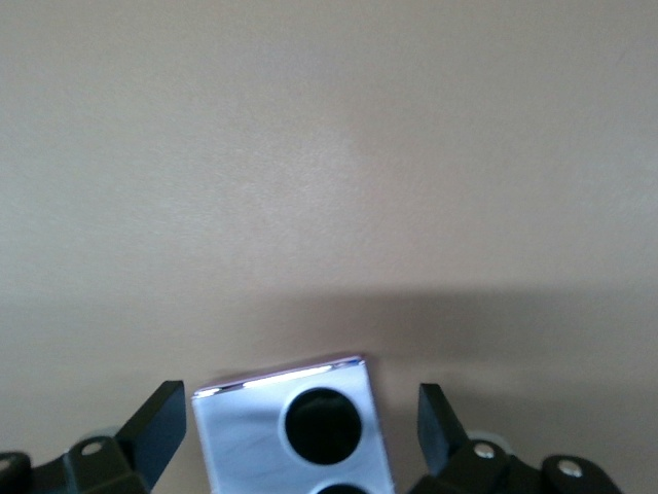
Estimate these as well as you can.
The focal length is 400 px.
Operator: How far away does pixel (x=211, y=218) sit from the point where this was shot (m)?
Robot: 0.183 meters.
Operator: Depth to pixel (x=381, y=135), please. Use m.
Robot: 0.181 meters.
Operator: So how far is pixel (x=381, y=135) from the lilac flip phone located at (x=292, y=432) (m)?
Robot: 0.135 meters.
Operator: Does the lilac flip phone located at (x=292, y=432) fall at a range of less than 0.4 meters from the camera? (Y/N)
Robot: Y.
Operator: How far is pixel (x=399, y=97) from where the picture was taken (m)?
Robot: 0.181 meters.
